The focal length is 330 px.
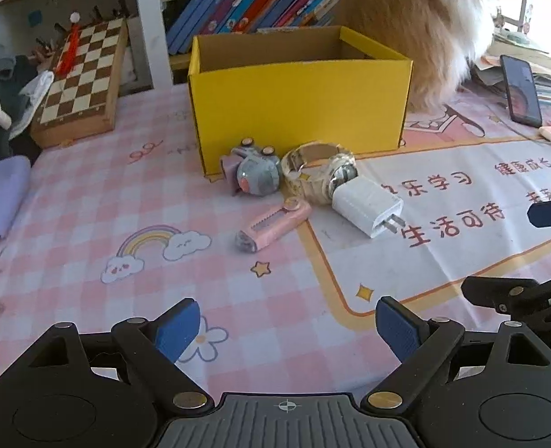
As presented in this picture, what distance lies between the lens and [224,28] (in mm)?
620

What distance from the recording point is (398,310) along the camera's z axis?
0.116m

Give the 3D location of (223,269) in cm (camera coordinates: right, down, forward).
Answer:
(-4.3, 3.7, 27.0)

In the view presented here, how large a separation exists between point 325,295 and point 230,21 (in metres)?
0.621

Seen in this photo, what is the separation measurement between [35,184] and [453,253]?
51.7cm

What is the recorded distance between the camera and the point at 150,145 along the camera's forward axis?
1.397 ft

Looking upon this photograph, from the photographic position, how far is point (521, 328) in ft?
0.248

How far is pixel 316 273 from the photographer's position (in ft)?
0.862

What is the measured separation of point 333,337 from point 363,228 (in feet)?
0.346

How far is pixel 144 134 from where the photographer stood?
0.451m

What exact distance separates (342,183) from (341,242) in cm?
6.1

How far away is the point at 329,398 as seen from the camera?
0.061 m

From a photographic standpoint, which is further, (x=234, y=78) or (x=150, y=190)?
(x=150, y=190)

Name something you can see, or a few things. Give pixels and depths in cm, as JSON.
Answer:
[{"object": "boxy white plastic charger", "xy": [366, 204], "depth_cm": 28.1}, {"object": "yellow cardboard box", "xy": [296, 101], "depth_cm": 32.3}, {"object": "table", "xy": [65, 200], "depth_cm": 34.9}]

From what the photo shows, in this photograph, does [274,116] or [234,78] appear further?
[274,116]

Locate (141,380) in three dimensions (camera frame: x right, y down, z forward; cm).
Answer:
(-3.2, 3.7, 6.8)

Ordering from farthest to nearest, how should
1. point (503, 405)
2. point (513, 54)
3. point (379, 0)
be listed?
point (513, 54) → point (379, 0) → point (503, 405)

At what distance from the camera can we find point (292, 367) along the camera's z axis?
20.6 centimetres
